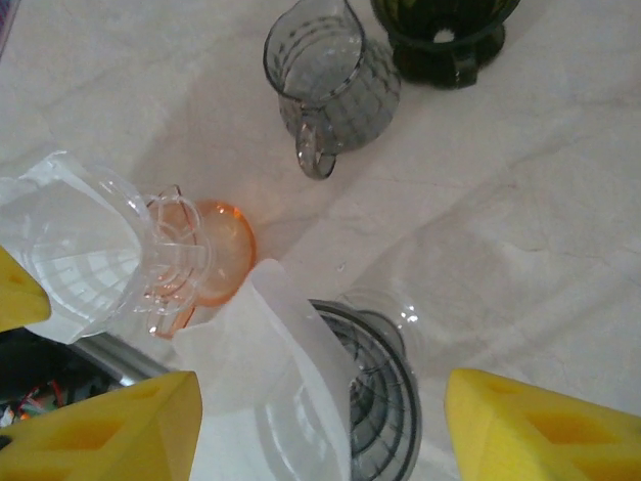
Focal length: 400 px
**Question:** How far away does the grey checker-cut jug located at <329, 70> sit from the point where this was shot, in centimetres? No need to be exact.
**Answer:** 36

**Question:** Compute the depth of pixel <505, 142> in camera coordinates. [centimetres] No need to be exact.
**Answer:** 33

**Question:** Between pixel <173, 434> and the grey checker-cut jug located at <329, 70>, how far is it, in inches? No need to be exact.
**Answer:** 13

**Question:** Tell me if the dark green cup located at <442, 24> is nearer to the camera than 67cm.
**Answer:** Yep.

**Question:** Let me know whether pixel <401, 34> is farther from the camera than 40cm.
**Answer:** Nope.

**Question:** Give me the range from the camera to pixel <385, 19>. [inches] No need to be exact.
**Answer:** 11

